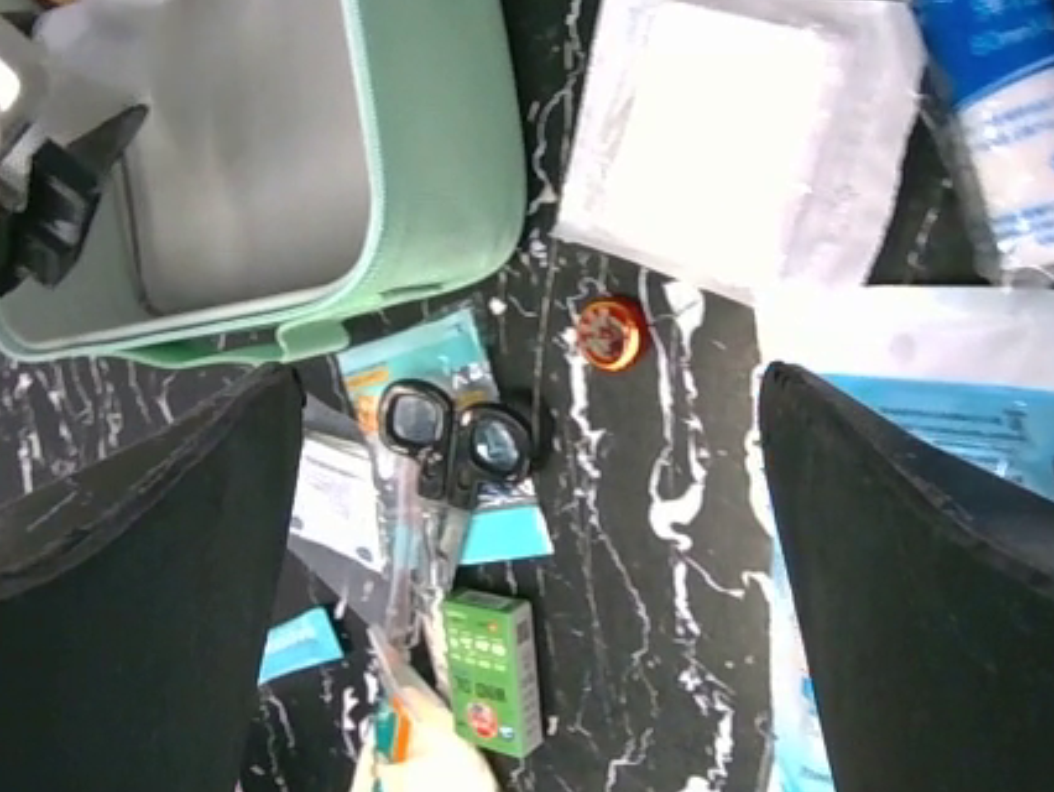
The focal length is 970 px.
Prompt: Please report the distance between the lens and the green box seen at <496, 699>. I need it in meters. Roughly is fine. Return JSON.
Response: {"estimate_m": 0.37}

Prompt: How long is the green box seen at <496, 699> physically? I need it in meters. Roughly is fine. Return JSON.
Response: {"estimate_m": 0.06}

